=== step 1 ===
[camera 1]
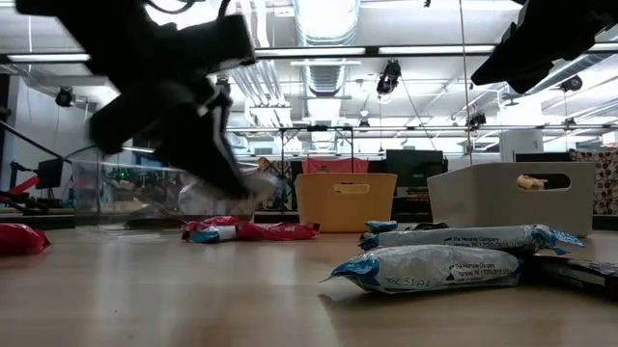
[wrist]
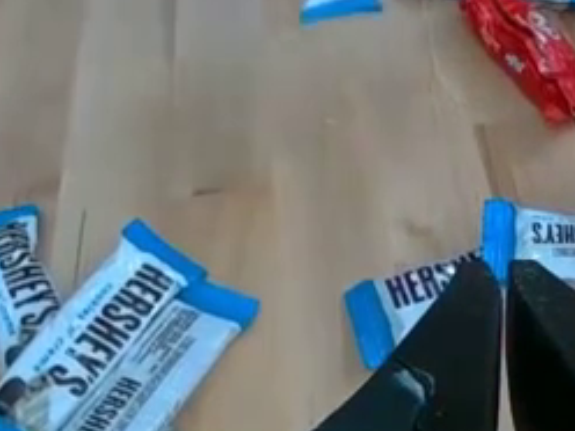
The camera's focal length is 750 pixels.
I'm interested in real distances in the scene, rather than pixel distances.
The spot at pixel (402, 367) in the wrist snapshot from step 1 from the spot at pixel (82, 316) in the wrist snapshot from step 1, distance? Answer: Around 22.3 cm.
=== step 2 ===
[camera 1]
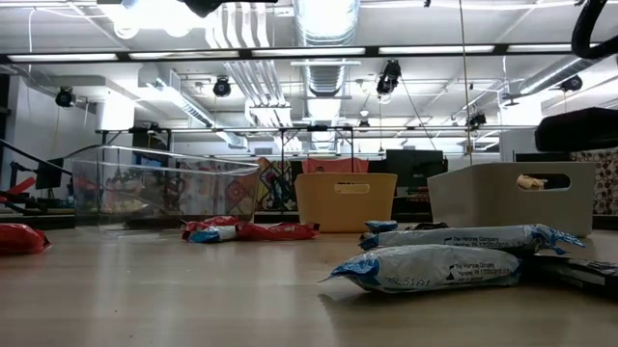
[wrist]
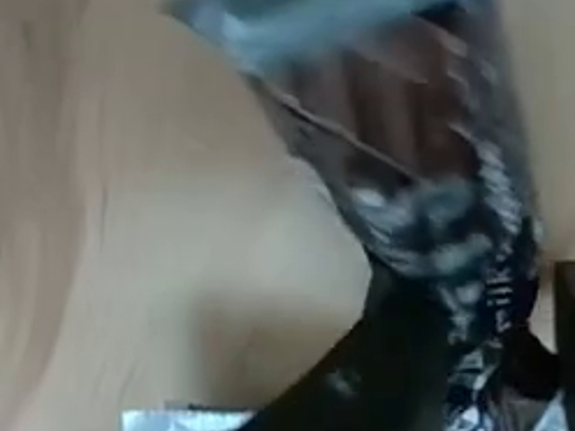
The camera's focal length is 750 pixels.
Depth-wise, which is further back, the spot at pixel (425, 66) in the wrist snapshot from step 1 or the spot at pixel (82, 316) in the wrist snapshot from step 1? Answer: The spot at pixel (425, 66) in the wrist snapshot from step 1 is the more distant one.
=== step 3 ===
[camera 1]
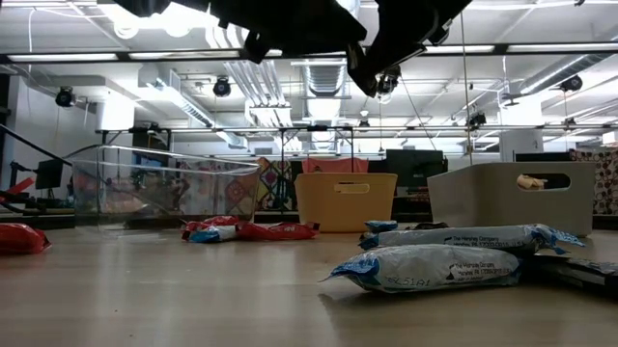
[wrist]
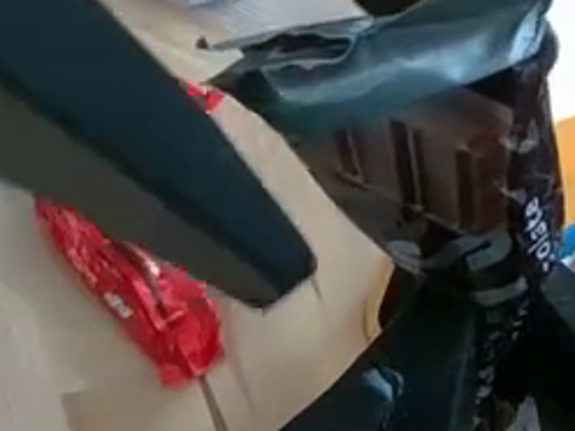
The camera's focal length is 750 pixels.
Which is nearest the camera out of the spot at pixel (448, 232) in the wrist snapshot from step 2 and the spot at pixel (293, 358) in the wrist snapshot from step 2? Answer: Pretty sure it's the spot at pixel (448, 232) in the wrist snapshot from step 2.
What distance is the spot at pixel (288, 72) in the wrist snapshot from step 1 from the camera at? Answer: I'd say 35.5 cm.
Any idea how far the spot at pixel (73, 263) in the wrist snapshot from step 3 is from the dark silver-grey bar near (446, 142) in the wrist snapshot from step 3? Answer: It's about 23.0 cm.
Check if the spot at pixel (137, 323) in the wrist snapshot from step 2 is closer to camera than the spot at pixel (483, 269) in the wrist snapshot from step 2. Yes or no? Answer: no
